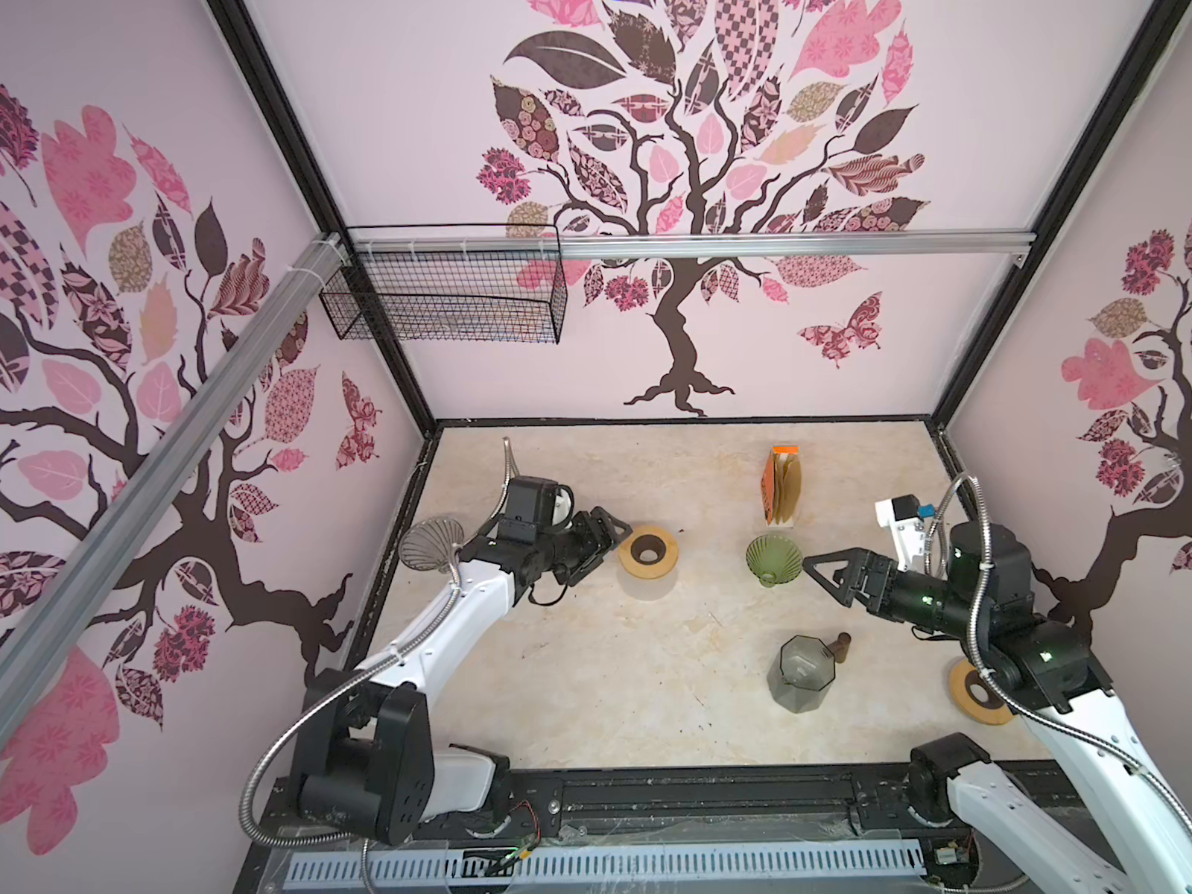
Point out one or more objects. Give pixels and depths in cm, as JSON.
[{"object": "brown paper filter stack holder", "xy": [782, 471], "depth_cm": 104.5}, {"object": "grey glass server with knob", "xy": [802, 672], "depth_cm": 92.0}]
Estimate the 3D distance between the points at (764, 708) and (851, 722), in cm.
13.4
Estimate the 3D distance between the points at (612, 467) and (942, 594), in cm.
71.2
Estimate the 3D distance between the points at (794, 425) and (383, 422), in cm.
86.8
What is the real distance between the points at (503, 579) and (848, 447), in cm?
86.0
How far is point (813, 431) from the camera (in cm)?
121.8
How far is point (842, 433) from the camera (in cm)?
121.9
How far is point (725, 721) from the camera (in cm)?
83.3
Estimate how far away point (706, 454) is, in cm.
117.1
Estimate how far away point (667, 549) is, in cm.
90.7
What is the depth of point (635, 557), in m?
0.899
